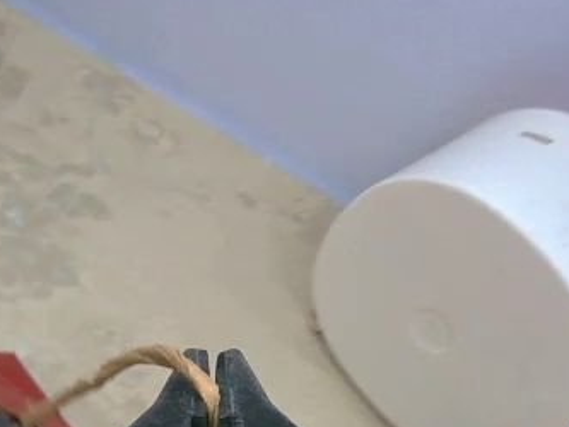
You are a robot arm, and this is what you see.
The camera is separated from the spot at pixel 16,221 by 22.9 in.
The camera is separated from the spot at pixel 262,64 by 28.0 in.
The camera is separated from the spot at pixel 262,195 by 28.3 in.
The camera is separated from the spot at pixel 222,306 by 24.1 in.
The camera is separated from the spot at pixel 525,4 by 23.5 in.
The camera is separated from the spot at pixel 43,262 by 22.3 in.
